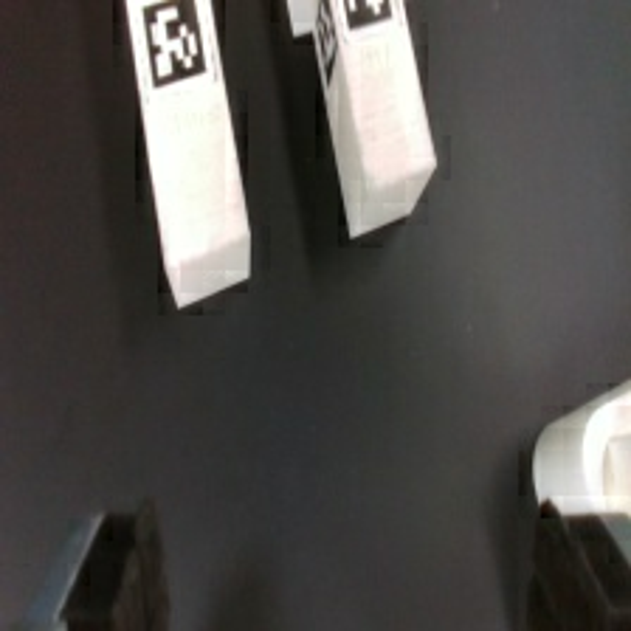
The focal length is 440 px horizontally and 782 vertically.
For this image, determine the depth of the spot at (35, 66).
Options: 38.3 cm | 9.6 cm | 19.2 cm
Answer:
19.2 cm
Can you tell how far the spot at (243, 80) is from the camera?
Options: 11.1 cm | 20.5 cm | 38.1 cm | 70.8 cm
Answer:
20.5 cm
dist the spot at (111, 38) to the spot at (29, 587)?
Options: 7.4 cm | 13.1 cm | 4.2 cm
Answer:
13.1 cm
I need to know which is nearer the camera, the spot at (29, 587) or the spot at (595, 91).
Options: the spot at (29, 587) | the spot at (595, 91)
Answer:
the spot at (29, 587)
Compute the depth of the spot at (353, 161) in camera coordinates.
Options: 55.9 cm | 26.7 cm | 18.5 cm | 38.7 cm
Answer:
18.5 cm
